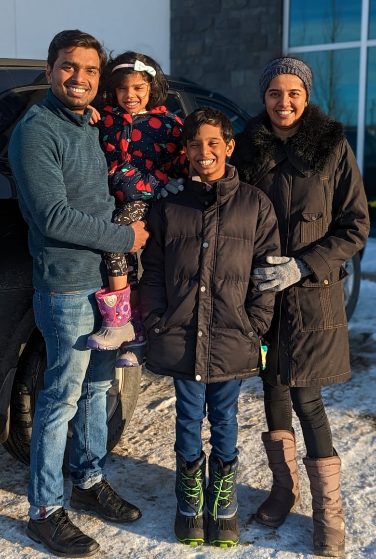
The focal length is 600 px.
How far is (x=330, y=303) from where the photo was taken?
247cm

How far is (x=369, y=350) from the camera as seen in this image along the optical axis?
477 centimetres

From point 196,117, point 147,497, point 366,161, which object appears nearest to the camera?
point 196,117

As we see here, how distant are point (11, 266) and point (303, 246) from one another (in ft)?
3.94

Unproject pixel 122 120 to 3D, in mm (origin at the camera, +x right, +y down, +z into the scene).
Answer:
(-270, -651, 2477)

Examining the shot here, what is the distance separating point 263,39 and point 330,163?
8547 mm

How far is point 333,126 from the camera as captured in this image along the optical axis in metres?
2.45

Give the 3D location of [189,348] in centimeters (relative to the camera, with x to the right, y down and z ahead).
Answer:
(1, 27, 234)

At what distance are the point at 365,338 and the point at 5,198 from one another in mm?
3541

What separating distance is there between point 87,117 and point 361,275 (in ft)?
18.5

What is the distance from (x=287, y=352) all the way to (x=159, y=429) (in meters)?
1.22

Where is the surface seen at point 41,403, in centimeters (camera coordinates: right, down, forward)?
(-59, 50, 241)

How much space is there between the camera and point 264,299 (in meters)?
2.37

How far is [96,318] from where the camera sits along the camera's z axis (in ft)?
7.85

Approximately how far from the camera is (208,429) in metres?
3.39

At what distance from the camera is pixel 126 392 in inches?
118

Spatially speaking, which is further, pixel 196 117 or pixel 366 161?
pixel 366 161

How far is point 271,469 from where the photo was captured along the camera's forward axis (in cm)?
272

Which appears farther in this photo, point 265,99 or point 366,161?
point 366,161

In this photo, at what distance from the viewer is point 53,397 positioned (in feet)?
7.83

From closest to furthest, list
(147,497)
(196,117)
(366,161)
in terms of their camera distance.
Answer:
(196,117) < (147,497) < (366,161)

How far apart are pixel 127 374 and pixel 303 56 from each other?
8.70m
